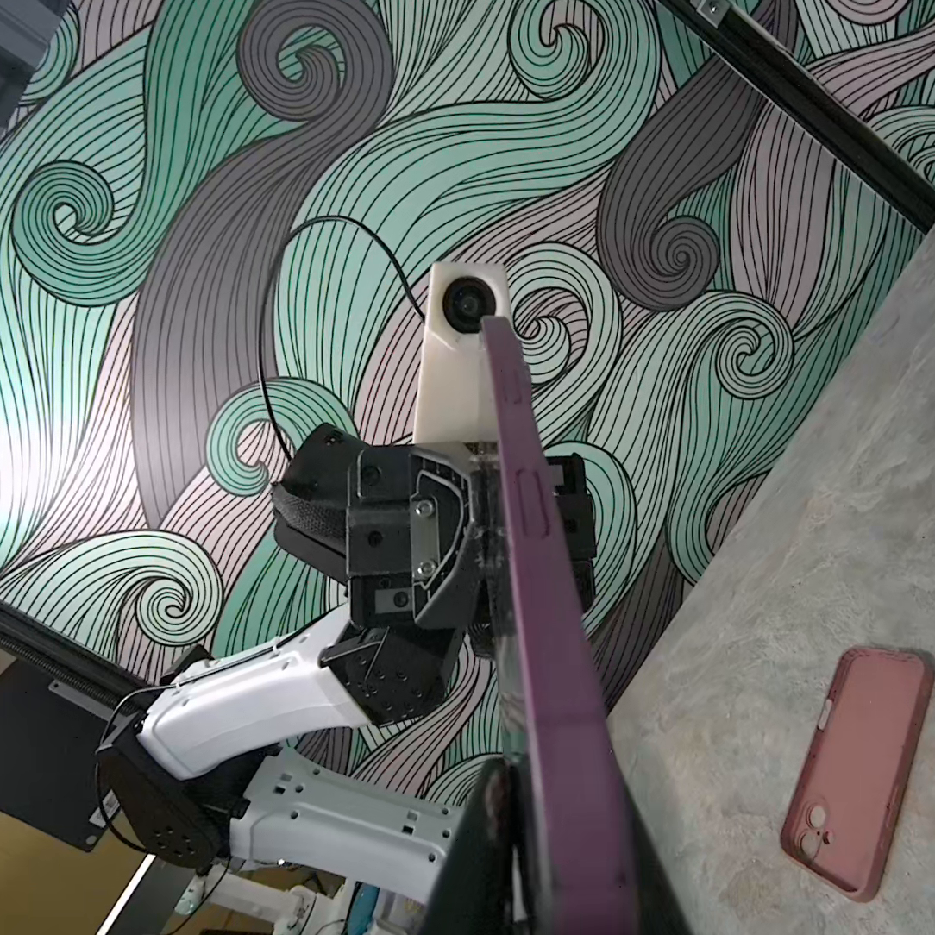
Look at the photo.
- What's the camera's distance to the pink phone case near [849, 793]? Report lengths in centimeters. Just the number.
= 39.5
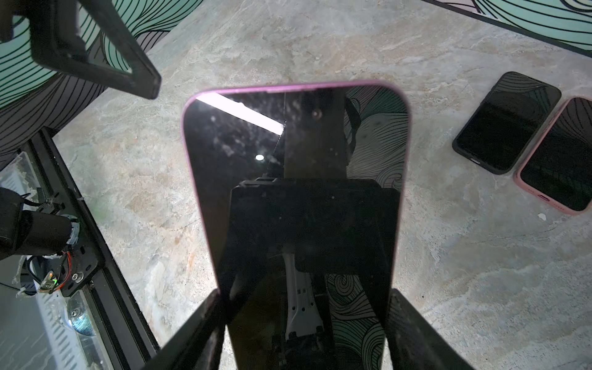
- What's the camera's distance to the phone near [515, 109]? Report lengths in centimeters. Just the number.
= 29.3
